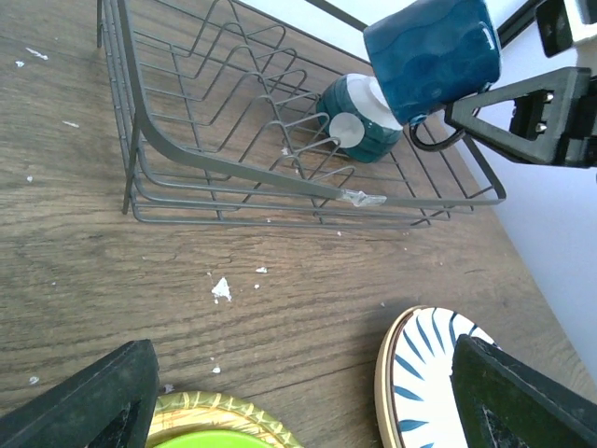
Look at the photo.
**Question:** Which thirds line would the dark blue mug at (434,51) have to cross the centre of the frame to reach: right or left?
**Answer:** Left

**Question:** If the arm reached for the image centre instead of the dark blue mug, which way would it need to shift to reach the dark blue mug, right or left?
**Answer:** Right

